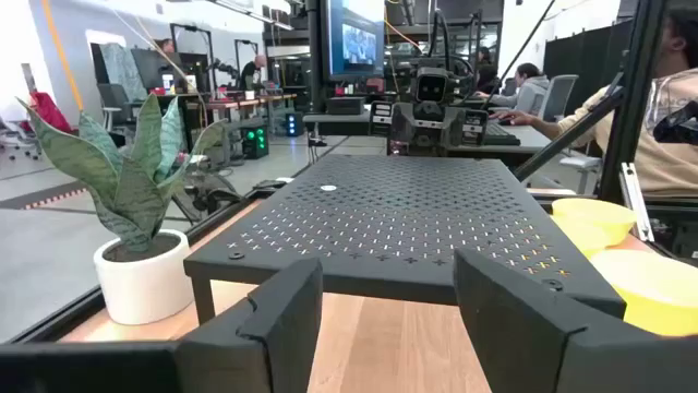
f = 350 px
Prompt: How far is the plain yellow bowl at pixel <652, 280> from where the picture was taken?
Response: ~37.0 cm

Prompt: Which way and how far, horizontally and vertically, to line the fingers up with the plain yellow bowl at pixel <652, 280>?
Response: right by 30.8 cm, then down by 15.1 cm

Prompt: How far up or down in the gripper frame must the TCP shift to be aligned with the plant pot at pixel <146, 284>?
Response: down by 15.5 cm

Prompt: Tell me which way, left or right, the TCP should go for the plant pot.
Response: left

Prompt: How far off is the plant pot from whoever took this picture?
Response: ~37.1 cm

